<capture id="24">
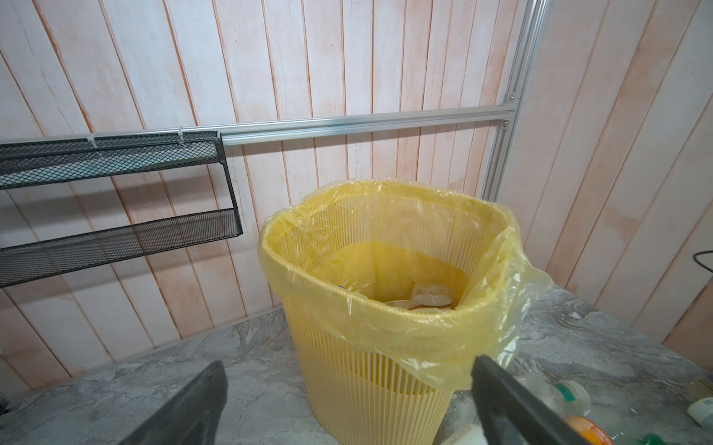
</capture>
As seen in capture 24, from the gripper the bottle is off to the right.
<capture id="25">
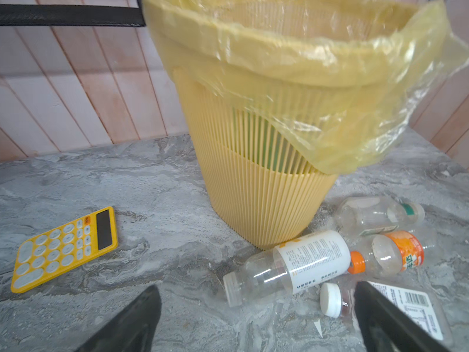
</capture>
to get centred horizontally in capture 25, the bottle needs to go left.
